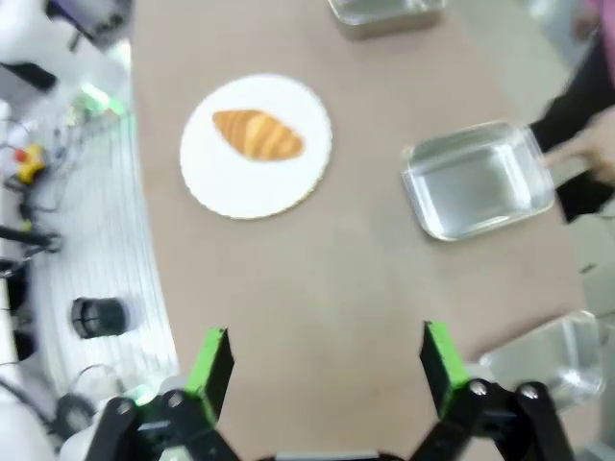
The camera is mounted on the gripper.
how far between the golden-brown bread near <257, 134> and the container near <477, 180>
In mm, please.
approximately 304 millimeters
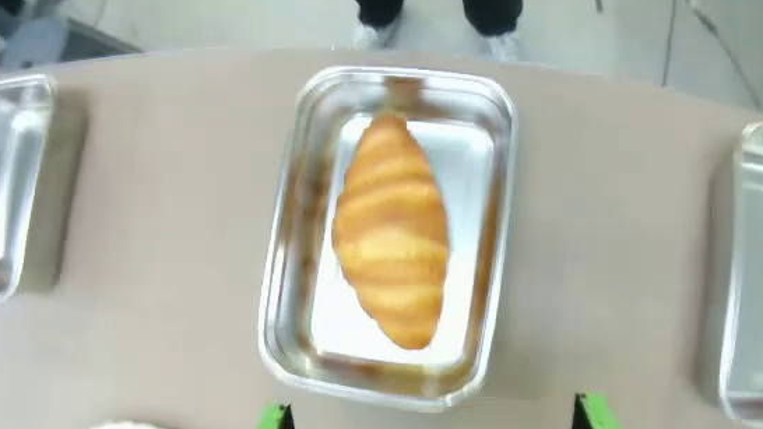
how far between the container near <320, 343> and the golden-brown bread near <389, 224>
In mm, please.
approximately 99 millimeters
